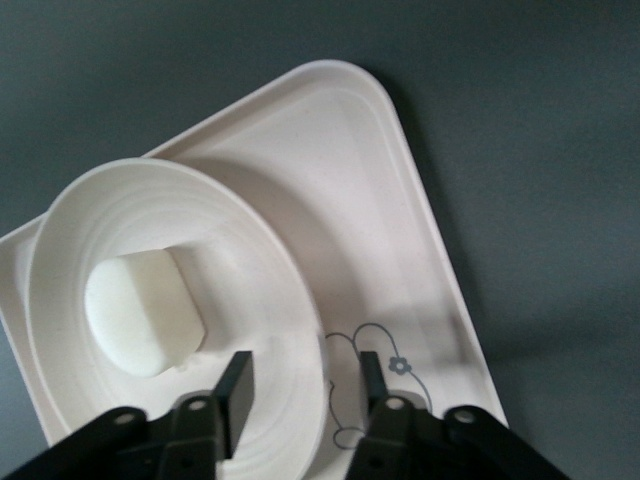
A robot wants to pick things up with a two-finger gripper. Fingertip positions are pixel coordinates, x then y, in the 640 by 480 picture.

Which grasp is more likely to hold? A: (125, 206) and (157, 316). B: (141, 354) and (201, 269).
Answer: B

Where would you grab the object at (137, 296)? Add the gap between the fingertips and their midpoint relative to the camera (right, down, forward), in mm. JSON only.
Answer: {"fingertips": [[137, 230], [191, 377]], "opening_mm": 86, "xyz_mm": [-87, 34, 211]}

